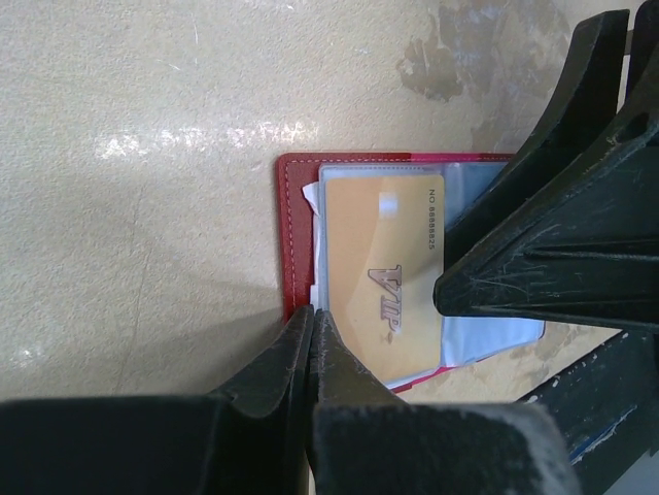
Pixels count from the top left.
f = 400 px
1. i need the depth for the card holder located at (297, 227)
~144 millimetres
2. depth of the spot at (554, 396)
~251 millimetres
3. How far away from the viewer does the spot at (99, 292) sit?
~117 millimetres
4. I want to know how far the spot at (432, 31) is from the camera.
~169 millimetres
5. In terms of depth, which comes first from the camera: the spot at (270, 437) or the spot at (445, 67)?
the spot at (270, 437)
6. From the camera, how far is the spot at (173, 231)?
~125 millimetres
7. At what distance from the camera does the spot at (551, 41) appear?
~212 millimetres
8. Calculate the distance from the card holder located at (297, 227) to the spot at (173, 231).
~41 millimetres
